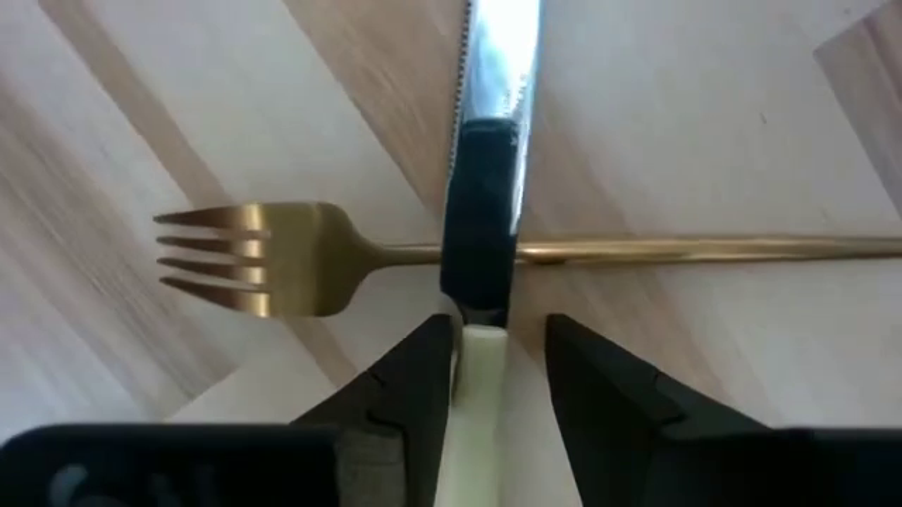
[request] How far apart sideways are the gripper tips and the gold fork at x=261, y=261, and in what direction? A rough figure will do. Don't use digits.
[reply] left: five centimetres
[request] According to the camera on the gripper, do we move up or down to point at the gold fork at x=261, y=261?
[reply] up
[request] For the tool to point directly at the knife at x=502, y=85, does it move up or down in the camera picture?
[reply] up
